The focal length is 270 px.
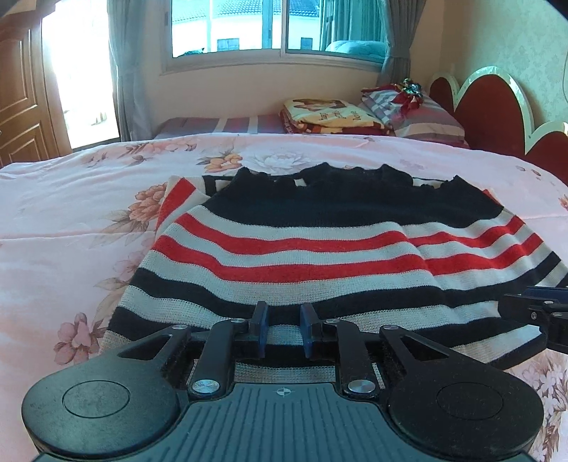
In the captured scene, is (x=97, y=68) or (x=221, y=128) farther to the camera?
(x=97, y=68)

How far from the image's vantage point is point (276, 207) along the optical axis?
267mm

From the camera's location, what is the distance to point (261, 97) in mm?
1634

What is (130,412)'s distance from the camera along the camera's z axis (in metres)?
0.045

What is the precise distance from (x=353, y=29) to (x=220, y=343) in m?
3.519

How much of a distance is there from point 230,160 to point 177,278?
260mm

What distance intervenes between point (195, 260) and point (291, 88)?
71.17 inches

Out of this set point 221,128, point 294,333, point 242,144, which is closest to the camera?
point 294,333

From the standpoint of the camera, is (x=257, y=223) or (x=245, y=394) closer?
(x=245, y=394)

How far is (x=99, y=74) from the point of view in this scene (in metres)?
2.144

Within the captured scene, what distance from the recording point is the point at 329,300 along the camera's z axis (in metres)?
0.167

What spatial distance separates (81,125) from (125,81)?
2.090 metres

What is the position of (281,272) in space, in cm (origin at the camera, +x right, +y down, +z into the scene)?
(-0.3, 1.8, 19.2)

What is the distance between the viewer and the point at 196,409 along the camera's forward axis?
0.171 ft

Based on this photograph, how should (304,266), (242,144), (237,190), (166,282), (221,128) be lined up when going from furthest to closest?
(221,128) > (242,144) > (237,190) > (304,266) > (166,282)

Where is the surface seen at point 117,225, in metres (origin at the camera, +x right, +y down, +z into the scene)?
(-0.196, -0.025, 0.267)

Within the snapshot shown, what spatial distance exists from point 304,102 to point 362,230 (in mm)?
1585

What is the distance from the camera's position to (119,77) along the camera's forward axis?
1.273 meters

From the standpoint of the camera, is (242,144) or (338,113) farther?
(338,113)

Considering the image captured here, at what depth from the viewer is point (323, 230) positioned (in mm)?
239

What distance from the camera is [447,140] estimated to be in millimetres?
1133

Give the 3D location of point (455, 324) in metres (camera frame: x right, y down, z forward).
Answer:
(0.118, 0.053, 0.151)
